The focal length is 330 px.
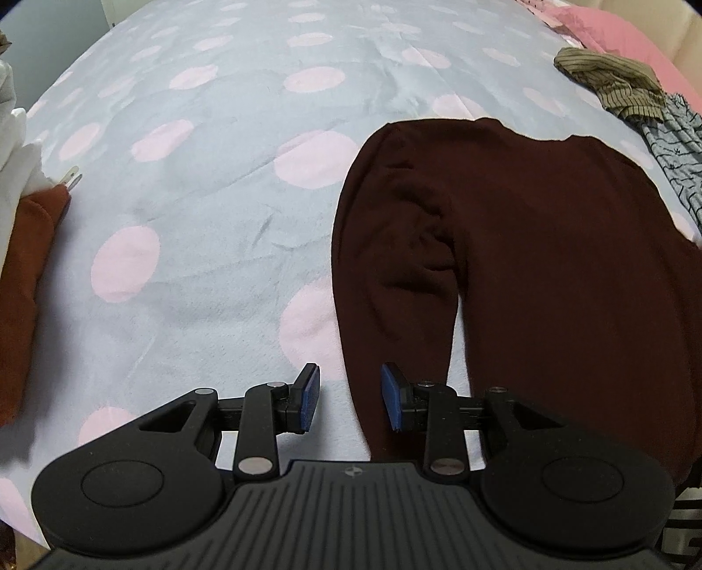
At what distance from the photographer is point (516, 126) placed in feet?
1.032

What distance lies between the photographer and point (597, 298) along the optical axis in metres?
0.212

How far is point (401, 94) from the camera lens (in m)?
0.320

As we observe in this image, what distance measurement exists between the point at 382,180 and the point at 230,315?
0.147 metres

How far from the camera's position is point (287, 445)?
0.174 m

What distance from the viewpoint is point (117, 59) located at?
416 millimetres

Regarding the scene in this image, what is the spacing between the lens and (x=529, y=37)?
20.71 inches

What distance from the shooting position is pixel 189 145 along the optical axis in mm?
271

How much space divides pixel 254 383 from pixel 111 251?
6.77 inches

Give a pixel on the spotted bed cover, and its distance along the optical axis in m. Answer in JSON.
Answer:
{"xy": [220, 176], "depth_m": 0.253}

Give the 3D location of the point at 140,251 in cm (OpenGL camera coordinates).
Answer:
(-16.9, 3.3, -22.0)

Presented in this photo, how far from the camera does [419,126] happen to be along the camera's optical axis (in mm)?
261

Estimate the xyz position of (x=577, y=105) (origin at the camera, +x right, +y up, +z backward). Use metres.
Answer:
(0.366, 0.307, -0.377)

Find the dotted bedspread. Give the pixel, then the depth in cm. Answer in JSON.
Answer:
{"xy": [198, 197], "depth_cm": 24.3}

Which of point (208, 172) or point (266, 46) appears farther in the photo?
point (266, 46)

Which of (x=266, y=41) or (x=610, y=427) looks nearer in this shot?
(x=610, y=427)

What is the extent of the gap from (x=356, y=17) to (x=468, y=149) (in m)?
0.441

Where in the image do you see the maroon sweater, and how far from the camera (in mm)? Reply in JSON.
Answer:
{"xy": [527, 263], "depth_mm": 217}

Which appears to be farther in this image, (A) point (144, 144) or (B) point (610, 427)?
(A) point (144, 144)

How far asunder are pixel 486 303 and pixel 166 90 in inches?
17.96

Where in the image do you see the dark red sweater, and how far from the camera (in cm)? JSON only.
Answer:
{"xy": [549, 263], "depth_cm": 22.0}
